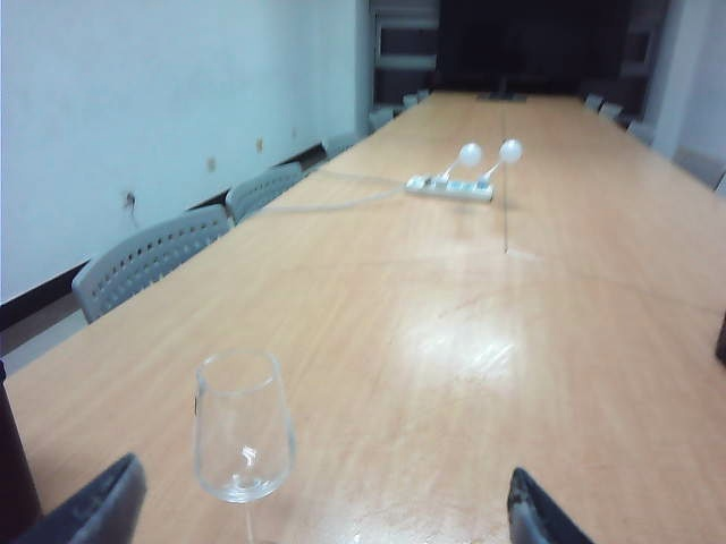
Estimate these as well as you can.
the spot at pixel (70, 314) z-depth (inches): 101.4
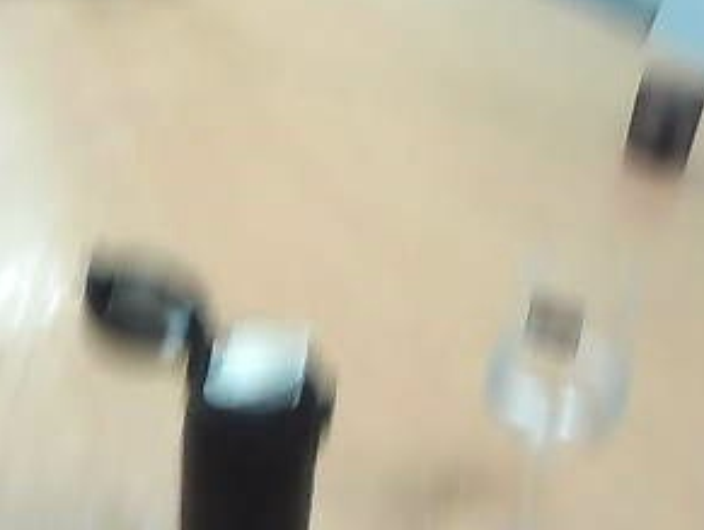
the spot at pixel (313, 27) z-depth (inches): 65.8
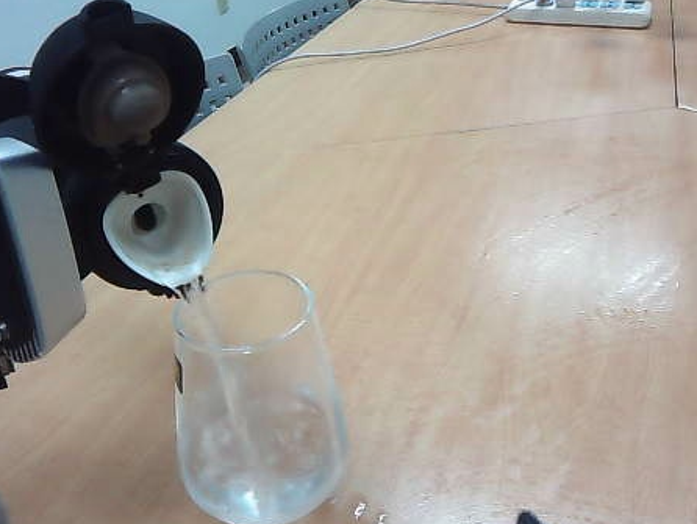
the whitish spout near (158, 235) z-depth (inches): 11.2
